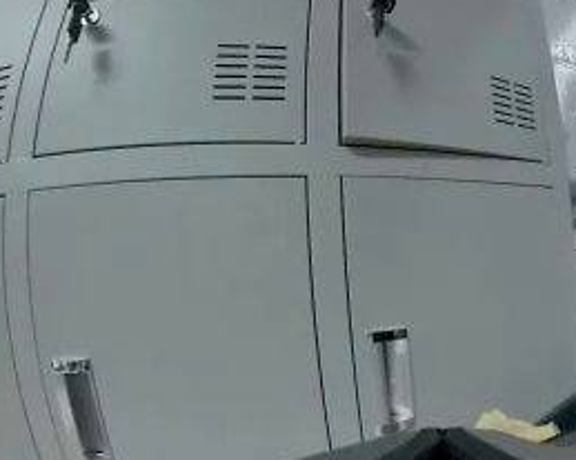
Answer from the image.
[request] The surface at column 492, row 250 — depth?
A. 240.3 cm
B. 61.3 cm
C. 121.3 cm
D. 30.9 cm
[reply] D. 30.9 cm
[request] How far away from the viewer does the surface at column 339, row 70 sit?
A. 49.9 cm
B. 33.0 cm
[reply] B. 33.0 cm
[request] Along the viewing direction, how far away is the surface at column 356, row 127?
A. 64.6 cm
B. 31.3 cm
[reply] B. 31.3 cm
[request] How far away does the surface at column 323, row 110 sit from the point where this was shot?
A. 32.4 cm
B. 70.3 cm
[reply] A. 32.4 cm
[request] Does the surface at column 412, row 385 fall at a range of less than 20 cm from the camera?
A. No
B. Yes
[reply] A. No
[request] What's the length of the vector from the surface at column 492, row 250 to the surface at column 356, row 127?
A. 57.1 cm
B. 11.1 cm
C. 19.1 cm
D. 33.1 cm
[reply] C. 19.1 cm
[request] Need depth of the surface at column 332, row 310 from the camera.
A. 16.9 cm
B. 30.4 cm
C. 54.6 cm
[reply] B. 30.4 cm
